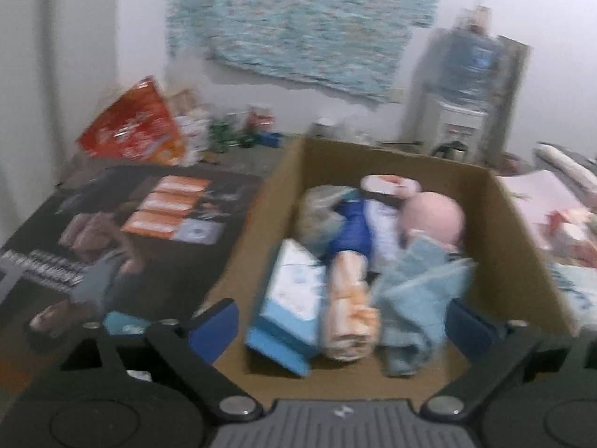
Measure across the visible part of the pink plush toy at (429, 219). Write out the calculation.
True span ≈ 8.9 cm
Edge pixels: (399, 216), (464, 224)
Apparent span = sqrt((464 - 399)^2 + (224 - 216)^2) = 65 px
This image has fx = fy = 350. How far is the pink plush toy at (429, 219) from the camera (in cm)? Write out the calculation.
Distance from the camera = focal length * true span / apparent span = 350 * 8.9 / 65 = 47.9 cm
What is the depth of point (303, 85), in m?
1.765
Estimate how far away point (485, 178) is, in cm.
48.0
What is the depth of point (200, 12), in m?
1.419
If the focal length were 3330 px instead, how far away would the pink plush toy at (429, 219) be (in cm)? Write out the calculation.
Distance from the camera = focal length * true span / apparent span = 3330 * 8.9 / 65 = 456.0 cm
